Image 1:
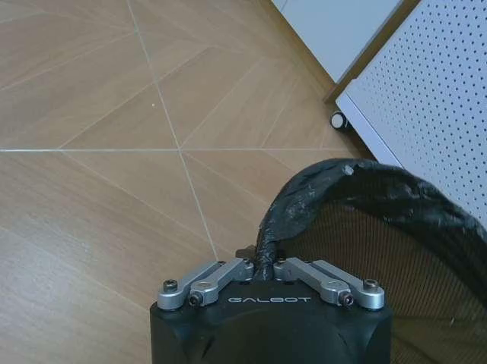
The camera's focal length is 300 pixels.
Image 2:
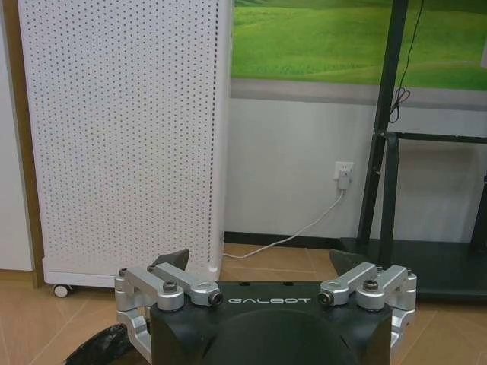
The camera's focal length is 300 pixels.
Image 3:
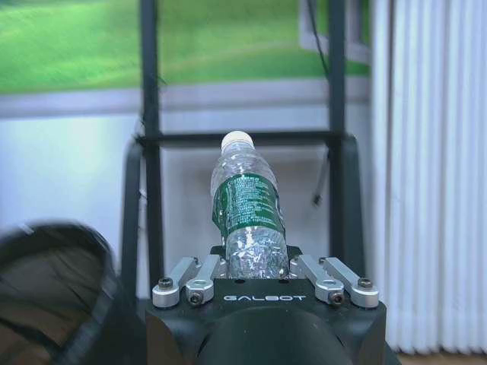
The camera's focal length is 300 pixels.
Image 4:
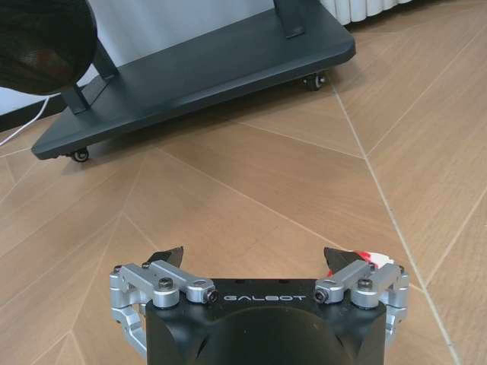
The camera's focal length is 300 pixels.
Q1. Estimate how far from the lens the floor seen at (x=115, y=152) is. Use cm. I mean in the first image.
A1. Measured from the camera, the floor seen at (x=115, y=152) is 51.3 cm away.

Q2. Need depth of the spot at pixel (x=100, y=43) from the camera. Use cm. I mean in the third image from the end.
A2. Measured from the camera, the spot at pixel (x=100, y=43) is 79.1 cm away.

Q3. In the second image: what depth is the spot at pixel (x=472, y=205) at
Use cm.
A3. The distance between the lens and the spot at pixel (x=472, y=205) is 138.9 cm.

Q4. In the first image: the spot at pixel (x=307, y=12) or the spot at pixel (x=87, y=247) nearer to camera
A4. In the comparison between the spot at pixel (x=307, y=12) and the spot at pixel (x=87, y=247), the closer to the camera is the spot at pixel (x=87, y=247).

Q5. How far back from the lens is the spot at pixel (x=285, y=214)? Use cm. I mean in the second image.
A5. From the lens, the spot at pixel (x=285, y=214) is about 143.6 cm away.

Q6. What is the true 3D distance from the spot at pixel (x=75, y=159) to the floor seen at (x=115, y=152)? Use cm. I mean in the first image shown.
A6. From the spot at pixel (x=75, y=159) to the floor seen at (x=115, y=152) it is 6.4 cm.

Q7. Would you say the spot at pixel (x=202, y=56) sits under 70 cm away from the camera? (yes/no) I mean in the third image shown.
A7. no

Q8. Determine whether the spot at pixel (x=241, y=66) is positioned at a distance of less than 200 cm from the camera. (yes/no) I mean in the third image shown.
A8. yes

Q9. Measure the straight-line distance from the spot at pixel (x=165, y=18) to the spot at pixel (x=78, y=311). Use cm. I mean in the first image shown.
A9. The spot at pixel (x=78, y=311) lies at a distance from the spot at pixel (x=165, y=18) of about 79.4 cm.

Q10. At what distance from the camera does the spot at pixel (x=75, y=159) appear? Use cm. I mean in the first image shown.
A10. Measured from the camera, the spot at pixel (x=75, y=159) is 47.2 cm away.

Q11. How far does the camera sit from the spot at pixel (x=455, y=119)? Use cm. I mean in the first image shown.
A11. The spot at pixel (x=455, y=119) is at a depth of 62.5 cm.

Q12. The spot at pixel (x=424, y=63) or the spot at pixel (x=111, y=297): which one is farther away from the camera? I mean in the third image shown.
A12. Of the spot at pixel (x=424, y=63) and the spot at pixel (x=111, y=297), the one farther from the camera is the spot at pixel (x=424, y=63).

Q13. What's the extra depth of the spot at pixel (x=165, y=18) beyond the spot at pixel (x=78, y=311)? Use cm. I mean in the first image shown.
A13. The distance from the camera to the spot at pixel (x=165, y=18) exceeds that to the spot at pixel (x=78, y=311) by 48.4 cm.

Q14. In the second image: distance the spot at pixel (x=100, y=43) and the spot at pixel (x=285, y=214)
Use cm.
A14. The actual distance between the spot at pixel (x=100, y=43) and the spot at pixel (x=285, y=214) is close to 100.9 cm.

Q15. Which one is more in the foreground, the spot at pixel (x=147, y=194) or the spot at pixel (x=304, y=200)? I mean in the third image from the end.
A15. Of the spot at pixel (x=147, y=194) and the spot at pixel (x=304, y=200), the camera is closer to the spot at pixel (x=147, y=194).

